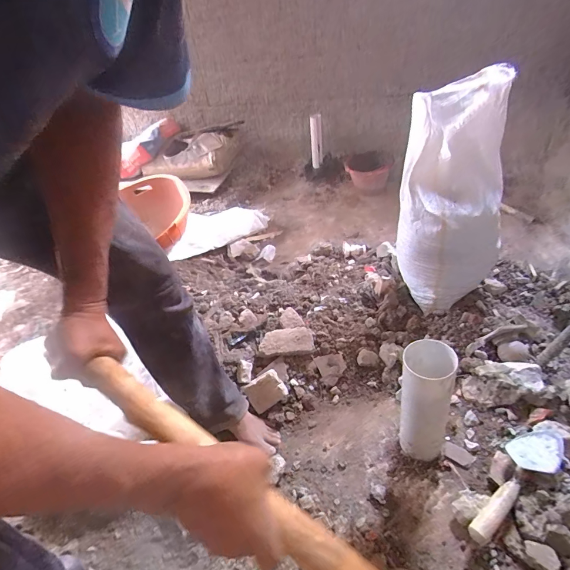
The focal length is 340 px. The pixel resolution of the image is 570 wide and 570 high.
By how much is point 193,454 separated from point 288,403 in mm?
625

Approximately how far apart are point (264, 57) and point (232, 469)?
1796 mm

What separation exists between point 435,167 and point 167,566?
114.9 cm

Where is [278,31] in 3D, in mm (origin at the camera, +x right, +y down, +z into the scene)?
(-30, -1124, 1506)

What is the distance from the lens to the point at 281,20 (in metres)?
1.471

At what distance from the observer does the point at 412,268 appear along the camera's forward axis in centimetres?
101.8

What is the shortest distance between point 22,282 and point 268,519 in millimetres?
1463

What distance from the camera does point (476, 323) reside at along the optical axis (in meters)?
0.919

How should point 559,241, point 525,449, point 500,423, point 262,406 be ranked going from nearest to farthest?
point 525,449
point 500,423
point 262,406
point 559,241

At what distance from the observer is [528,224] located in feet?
3.809

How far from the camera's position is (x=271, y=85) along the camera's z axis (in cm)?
168.5

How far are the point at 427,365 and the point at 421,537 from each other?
32.1 centimetres

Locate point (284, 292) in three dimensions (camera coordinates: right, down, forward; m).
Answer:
(-0.003, 0.026, 1.130)

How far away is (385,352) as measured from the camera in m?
0.915

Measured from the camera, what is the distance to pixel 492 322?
906 mm

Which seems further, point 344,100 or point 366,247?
point 344,100

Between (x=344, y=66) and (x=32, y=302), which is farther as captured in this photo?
(x=344, y=66)

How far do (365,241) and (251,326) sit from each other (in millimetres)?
673

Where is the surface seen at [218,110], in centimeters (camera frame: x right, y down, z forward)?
(-35.6, -94.0, 183.2)

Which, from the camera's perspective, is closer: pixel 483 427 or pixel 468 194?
pixel 483 427

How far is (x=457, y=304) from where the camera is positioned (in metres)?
1.021

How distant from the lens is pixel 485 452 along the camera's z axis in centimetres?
72.0

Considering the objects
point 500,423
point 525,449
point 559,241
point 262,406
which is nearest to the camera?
point 525,449
